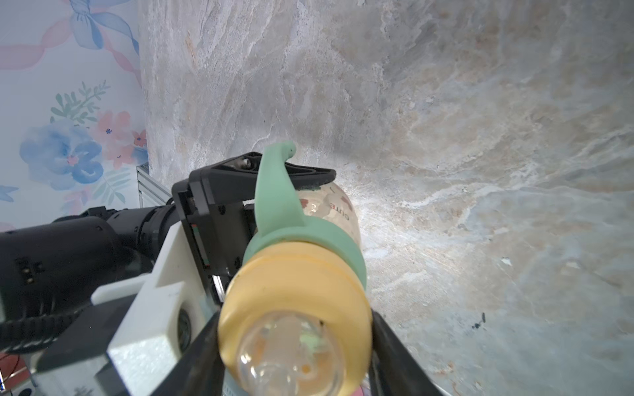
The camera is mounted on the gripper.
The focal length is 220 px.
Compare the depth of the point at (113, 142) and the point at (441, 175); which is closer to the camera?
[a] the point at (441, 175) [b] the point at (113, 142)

a

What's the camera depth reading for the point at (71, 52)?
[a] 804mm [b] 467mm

b

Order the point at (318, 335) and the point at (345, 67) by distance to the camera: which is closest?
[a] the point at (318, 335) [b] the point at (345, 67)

a

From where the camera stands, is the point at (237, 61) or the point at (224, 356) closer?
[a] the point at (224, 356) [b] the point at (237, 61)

a

